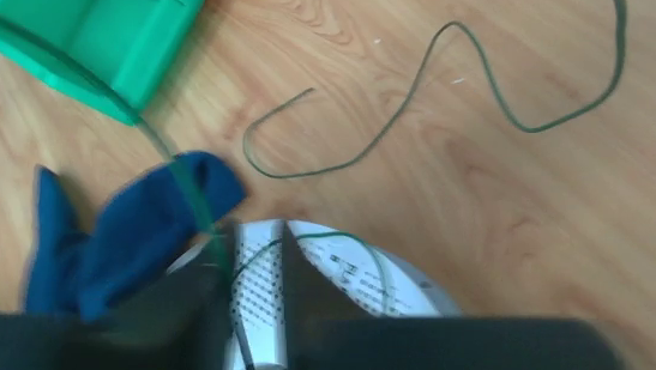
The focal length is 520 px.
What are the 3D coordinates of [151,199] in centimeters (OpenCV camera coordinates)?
(-12.6, 1.0, 35.8)

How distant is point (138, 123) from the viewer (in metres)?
0.42

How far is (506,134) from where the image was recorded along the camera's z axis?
0.31 m

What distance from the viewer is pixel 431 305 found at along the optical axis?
0.770ft

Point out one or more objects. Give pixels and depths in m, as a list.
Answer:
- spool [374,279]: 0.246 m

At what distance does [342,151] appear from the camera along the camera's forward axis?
0.34 metres

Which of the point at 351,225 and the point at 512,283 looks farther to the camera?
the point at 351,225

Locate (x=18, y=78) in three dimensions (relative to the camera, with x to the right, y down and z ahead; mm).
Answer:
(-328, -113, 511)

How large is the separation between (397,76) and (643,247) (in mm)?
166

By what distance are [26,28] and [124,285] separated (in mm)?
291

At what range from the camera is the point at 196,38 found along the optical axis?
1.381 ft

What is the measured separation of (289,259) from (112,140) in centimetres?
37.3

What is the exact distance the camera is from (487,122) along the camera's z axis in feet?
1.02

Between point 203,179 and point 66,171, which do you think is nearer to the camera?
point 203,179

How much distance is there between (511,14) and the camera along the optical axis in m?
0.32

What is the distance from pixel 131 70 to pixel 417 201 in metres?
0.24

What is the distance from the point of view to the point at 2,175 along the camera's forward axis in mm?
482
